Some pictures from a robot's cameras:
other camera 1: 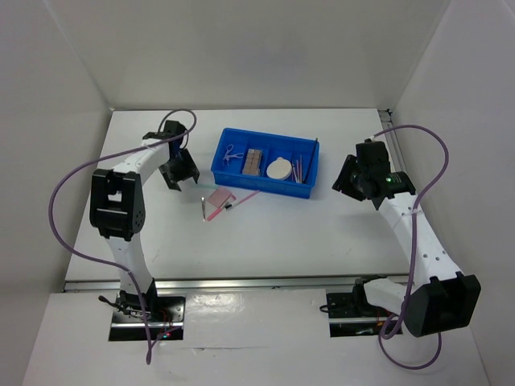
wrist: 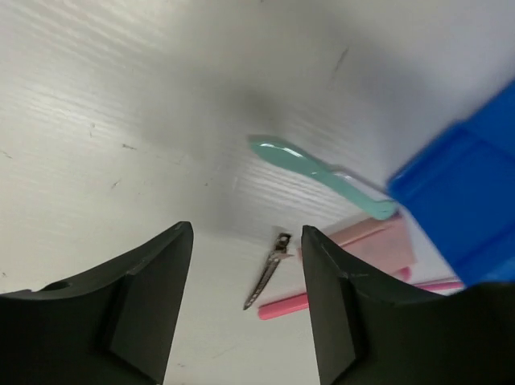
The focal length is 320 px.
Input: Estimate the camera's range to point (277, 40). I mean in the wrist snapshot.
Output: 13.9 cm
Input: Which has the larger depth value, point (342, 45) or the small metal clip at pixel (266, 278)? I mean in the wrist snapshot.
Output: the small metal clip at pixel (266, 278)
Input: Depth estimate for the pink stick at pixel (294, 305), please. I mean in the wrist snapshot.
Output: 25.2 cm
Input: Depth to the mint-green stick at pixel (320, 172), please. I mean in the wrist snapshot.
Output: 18.3 cm
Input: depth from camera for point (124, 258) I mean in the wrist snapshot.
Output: 9.9 cm
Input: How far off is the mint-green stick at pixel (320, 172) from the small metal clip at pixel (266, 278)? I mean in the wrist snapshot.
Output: 9.4 cm
